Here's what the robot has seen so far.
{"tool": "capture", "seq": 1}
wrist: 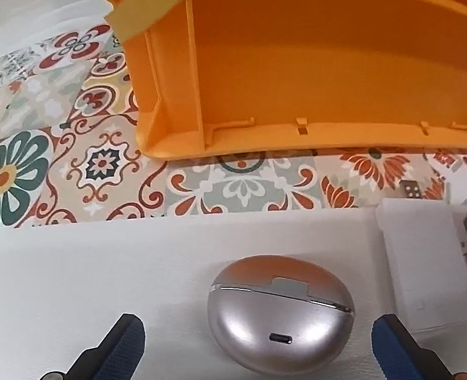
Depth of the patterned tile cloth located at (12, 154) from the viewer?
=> 20.5 cm
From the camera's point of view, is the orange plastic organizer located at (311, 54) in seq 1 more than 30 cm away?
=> no
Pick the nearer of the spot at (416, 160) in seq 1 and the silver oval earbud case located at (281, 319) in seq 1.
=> the silver oval earbud case located at (281, 319) in seq 1
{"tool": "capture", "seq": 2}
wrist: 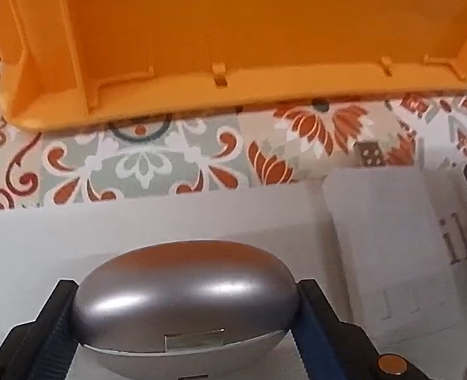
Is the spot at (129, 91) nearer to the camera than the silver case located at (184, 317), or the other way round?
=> the silver case located at (184, 317)
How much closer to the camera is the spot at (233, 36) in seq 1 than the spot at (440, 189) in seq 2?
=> 5.8 cm
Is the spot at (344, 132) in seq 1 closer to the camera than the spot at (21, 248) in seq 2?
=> no
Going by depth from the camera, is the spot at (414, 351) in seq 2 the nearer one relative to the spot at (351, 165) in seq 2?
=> yes
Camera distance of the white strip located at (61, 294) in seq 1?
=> 14.2 cm
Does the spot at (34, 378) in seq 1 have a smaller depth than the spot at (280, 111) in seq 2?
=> yes
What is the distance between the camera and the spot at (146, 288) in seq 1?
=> 14.5 cm
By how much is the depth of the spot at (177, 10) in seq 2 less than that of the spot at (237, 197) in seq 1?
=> 3.6 cm
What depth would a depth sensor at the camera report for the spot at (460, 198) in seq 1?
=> 17.5 cm
